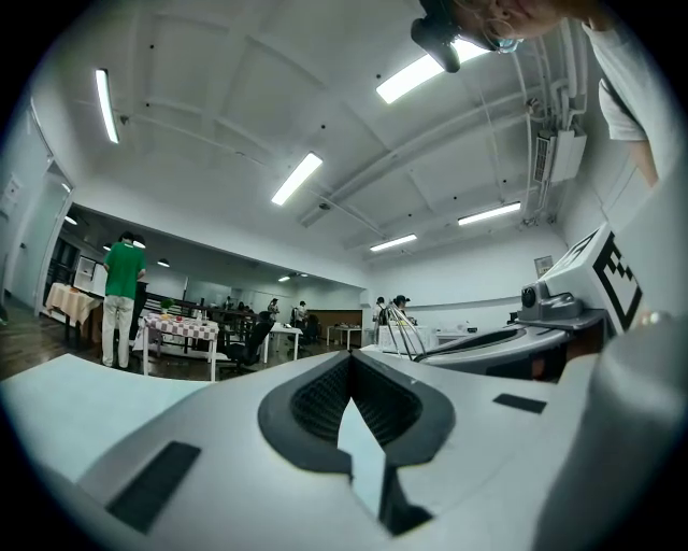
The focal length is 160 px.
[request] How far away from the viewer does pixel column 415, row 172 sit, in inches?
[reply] About 96.5 inches from the camera.
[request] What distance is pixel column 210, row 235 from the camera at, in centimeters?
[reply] 254.4 centimeters.
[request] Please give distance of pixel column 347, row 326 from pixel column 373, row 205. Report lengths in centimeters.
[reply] Estimated: 371.3 centimeters.
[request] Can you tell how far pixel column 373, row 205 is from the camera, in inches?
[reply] The depth is 132.7 inches.
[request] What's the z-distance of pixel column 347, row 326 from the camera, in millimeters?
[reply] Pixel column 347, row 326 sits about 5117 millimeters away.
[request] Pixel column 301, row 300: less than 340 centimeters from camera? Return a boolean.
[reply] False
